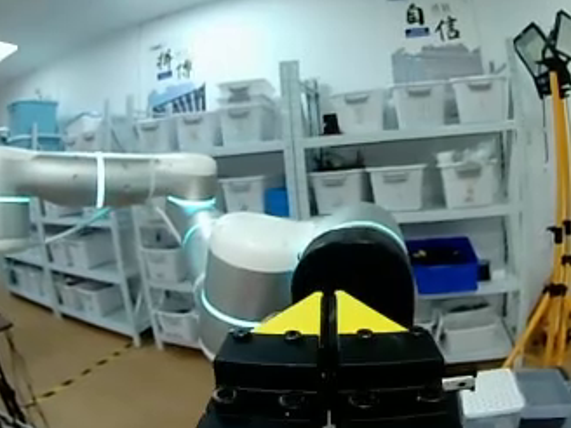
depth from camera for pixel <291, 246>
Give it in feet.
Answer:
Pixel <291, 246> sits about 1.2 feet away.
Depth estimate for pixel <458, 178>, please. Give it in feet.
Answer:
I'd say 5.3 feet.
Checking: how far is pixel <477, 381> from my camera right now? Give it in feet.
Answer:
Roughly 1.8 feet.
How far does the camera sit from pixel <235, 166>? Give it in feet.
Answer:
I'd estimate 8.2 feet.
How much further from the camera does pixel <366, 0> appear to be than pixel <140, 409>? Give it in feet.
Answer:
Roughly 1.3 feet farther from the camera.
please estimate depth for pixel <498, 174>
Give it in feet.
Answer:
Roughly 6.1 feet.
